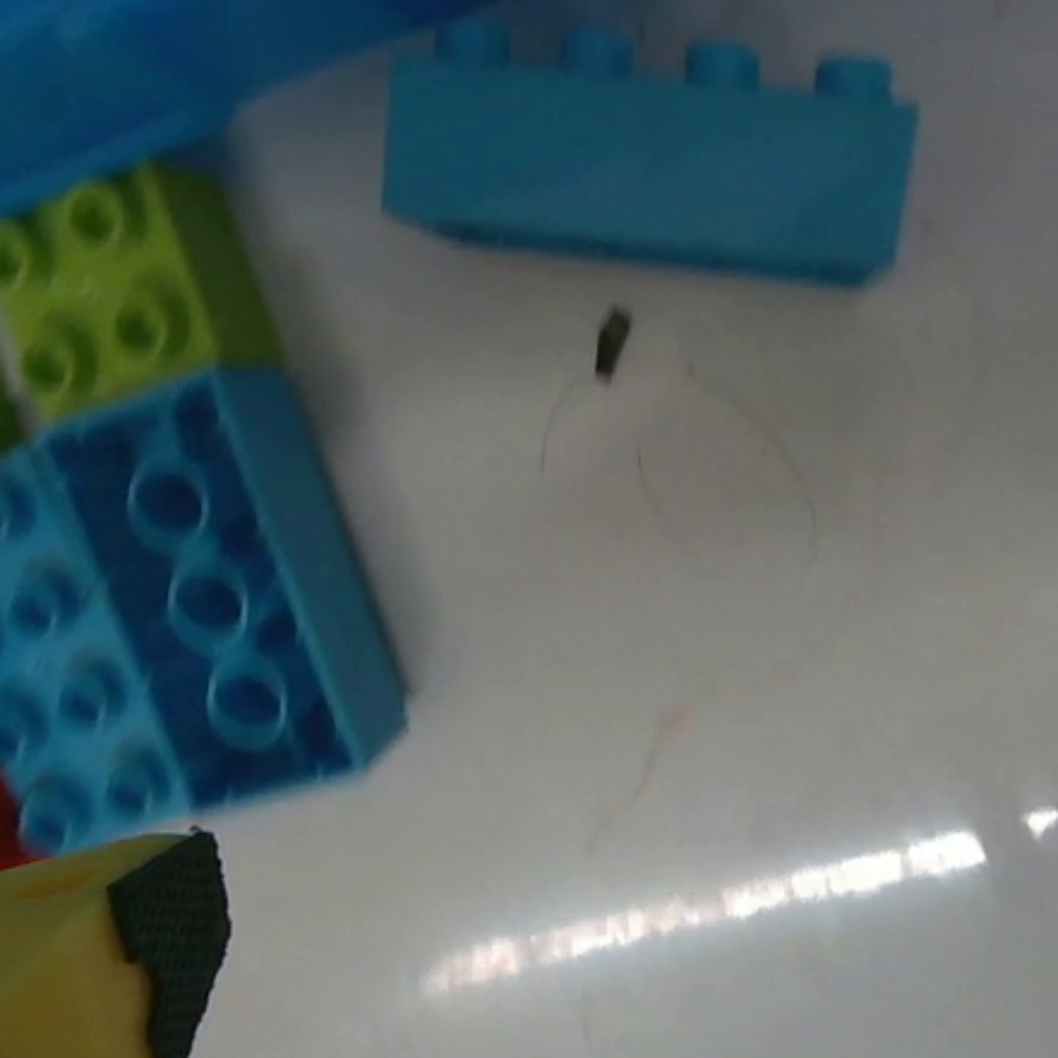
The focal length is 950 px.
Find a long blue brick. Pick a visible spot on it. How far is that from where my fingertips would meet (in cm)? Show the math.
Where the fingertips would meet: at (649, 889), depth ≈ 9.4 cm
Long blue brick: at (651, 145), depth ≈ 11.2 cm
Forward = object depth - fingertip depth = 11.2 - 9.4 = 1.8 cm
Right of the fingertips ≈ 0.0 cm
Down from the fingertips ≈ -8.2 cm
Distance = √(forward² + right² + down²) = √(1.8² + 0.0² + (-8.2)²) = 8.4 cm
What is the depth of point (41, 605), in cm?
14.7
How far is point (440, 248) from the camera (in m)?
0.147
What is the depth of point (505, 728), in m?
0.161
